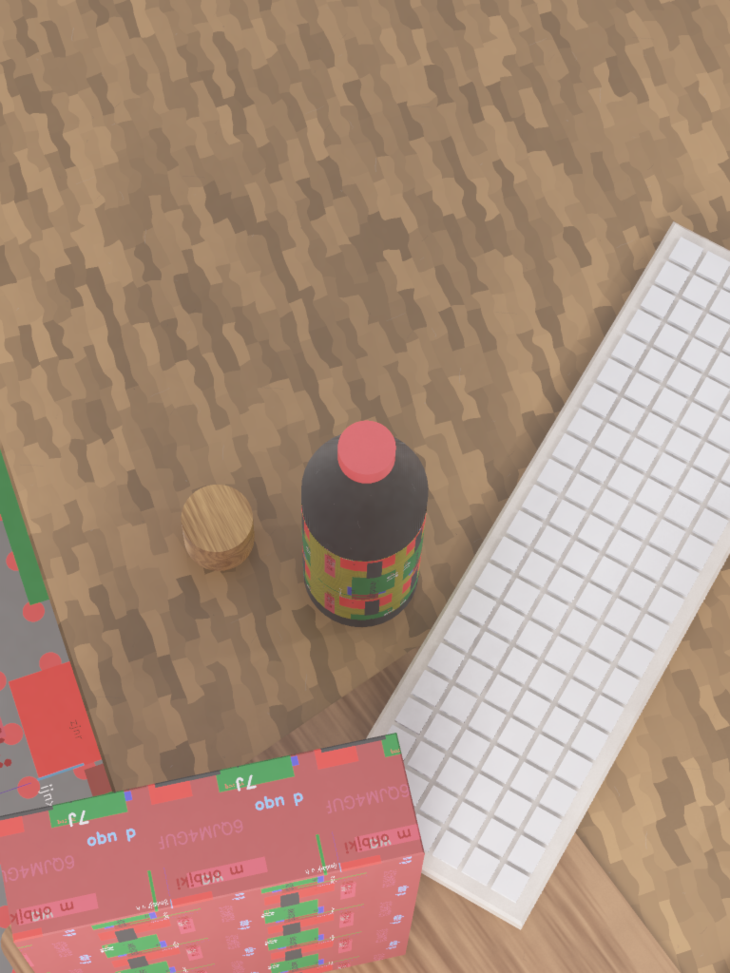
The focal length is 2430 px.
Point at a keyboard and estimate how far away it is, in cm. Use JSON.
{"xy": [576, 593], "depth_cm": 142.7}
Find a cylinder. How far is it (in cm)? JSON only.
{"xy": [218, 527], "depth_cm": 142.0}
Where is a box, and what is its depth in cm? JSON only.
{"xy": [222, 869], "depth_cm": 110.2}
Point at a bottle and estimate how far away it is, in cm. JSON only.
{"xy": [363, 525], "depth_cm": 129.1}
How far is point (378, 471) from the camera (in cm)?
125.1
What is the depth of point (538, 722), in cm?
139.9
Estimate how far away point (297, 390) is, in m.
1.489
